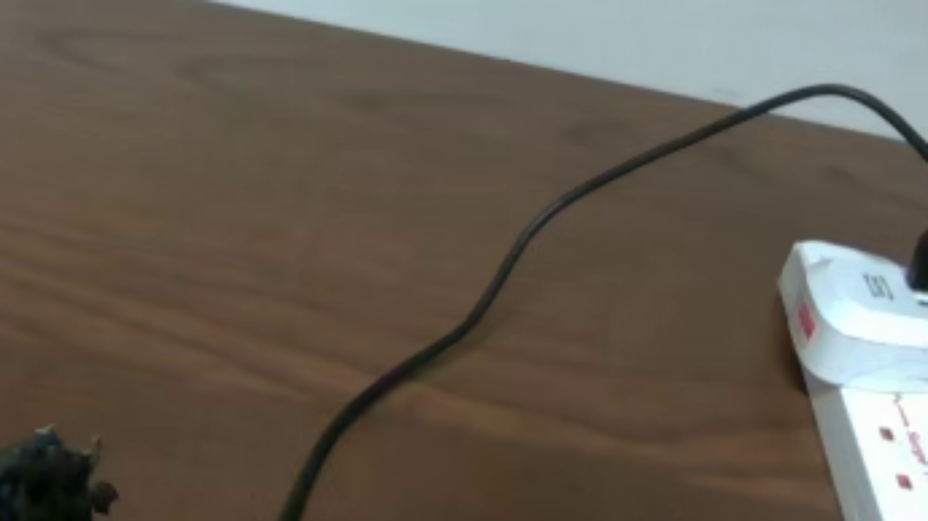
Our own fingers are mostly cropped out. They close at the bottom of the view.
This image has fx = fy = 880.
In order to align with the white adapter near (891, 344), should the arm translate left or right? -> It's right for the white adapter near (891, 344).
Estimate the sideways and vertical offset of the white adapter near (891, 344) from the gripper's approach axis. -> The gripper should go 14.2 cm right and 11.2 cm down.
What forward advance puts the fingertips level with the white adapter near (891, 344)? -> 19.8 cm forward.
